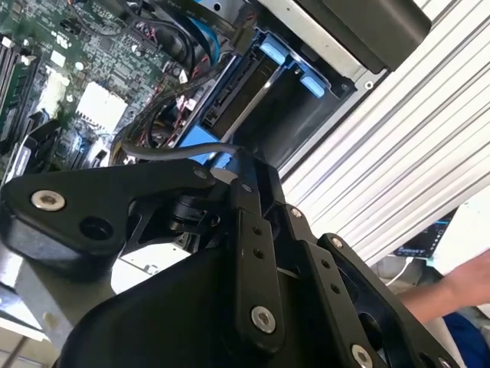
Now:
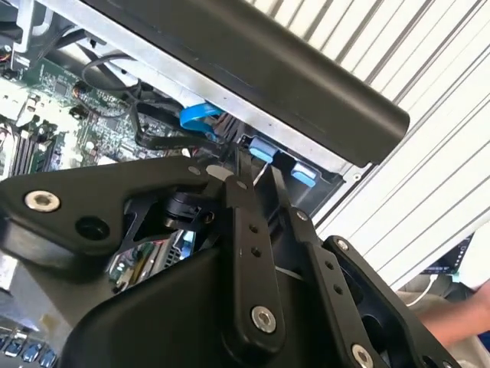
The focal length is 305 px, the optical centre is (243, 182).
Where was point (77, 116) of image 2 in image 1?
[68, 30]
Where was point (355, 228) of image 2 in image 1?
[344, 191]
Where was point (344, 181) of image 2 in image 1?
[356, 89]
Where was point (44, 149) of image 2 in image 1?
[26, 63]
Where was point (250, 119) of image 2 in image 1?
[270, 0]
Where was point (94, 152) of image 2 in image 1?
[83, 76]
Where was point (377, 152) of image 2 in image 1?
[395, 56]
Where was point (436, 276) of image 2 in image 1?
[411, 259]
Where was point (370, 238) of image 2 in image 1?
[357, 203]
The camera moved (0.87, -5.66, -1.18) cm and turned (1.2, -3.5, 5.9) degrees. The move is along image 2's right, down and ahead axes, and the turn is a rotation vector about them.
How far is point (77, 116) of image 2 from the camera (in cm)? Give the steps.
Same point in image 1: (68, 30)
Lens distortion: small
Without the rotation = (68, 30) rotated by (-1.2, 3.5, -5.9) degrees = (80, 60)
Shift in y = 60 − 116 = -56 px
Pixels from centre = 60 − 182 = -122 px
Depth = (focal length × move down − pixels from centre × move ahead) ÷ shift = (305 × (-5.66) − (-122) × (-1.18)) ÷ (-56) = (-1726.3 − 143.96) ÷ (-56) = -1870.26 ÷ (-56) = 33.4 cm
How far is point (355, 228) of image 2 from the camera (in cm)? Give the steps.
Same point in image 1: (344, 191)
Lens distortion: small
Without the rotation = (344, 191) rotated by (-1.2, 3.5, -5.9) degrees = (366, 186)
Shift in y = 186 − 228 = -42 px
Pixels from centre = 186 − 182 = 4 px
Depth = (focal length × move down − pixels from centre × move ahead) ÷ shift = (305 × (-5.66) − 4 × (-1.18)) ÷ (-42) = (-1726.3 − (-4.72)) ÷ (-42) = -1721.58 ÷ (-42) = 41.0 cm
